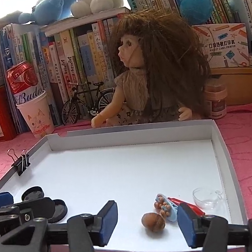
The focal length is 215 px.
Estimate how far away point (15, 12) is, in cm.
39.8
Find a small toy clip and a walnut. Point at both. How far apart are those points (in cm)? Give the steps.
Small toy clip: at (166, 207), depth ≈ 20.6 cm
Walnut: at (153, 222), depth ≈ 19.4 cm
Difference across the image ≈ 1.8 cm
Depth difference = 20.6 - 19.4 = 1.2 cm
Straight-line distance = √(difference across the image² + depth difference²) = √(1.8² + 1.2²) = 2.2 cm
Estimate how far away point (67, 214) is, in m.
0.234
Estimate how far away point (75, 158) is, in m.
0.344
